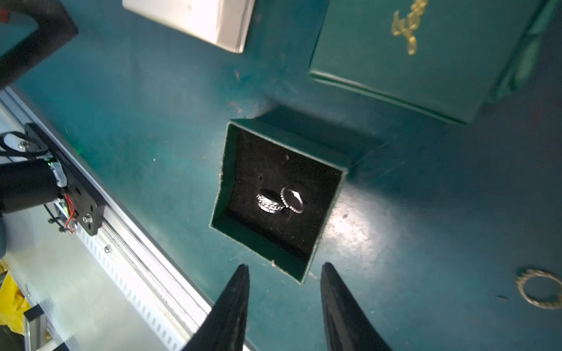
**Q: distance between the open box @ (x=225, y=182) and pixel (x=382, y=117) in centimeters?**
Roughly 12.0 cm

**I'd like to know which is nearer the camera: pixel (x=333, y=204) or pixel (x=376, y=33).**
Pixel (x=376, y=33)

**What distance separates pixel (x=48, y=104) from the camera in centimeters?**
Roughly 28.8 cm

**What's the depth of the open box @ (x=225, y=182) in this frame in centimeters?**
Roughly 15.9 cm

